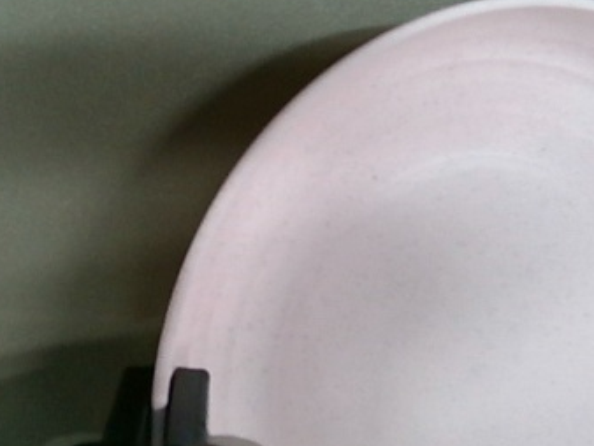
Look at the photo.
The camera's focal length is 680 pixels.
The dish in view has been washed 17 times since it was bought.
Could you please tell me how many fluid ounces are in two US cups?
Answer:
There are 16 US fluid ounces in two US cups.
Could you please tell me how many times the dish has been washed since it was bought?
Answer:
17 times
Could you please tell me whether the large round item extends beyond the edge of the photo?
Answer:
Yes, it is cut off by the right and bottom edges of the photo.
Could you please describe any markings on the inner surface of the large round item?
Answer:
It is scattered with small, faint dark speckles.
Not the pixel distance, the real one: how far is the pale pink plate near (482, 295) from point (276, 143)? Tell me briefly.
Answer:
3.0in
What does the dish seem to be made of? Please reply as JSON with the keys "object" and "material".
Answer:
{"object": "dish", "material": "ceramic or a similar-looking plastic"}
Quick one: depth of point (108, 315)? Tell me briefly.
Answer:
About 6.3in from the camera.
